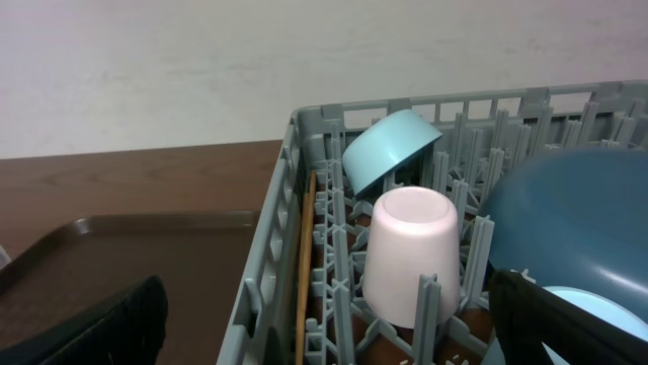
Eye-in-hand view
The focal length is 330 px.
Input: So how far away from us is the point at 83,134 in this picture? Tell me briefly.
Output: Roughly 65.0 centimetres.
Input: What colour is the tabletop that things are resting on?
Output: Brown
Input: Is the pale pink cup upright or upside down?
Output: Upside down
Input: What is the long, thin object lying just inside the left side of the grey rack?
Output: It is a thin brown stick that looks like a wooden chopstick.
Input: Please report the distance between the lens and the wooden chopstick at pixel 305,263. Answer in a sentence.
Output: Its depth is about 30.5 centimetres.
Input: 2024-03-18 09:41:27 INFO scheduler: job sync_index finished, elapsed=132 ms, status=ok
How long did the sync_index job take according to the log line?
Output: The sync_index job took 132 ms.
